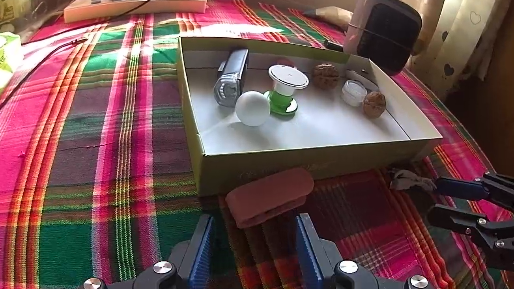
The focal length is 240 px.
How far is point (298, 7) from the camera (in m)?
0.563
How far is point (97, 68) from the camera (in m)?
0.196
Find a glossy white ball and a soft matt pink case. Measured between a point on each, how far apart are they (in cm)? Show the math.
Glossy white ball: at (253, 108), depth ≈ 17.0 cm
Soft matt pink case: at (270, 197), depth ≈ 12.4 cm
Offset across the image ≈ 5.6 cm
Depth offset = 17.0 - 12.4 = 4.6 cm
Straight-line distance = sqrt(offset across the image^2 + depth offset^2) = sqrt(5.6^2 + 4.6^2) = 7.2 cm
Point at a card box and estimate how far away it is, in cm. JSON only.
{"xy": [333, 163], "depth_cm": 15.1}
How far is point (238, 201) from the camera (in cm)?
12.2
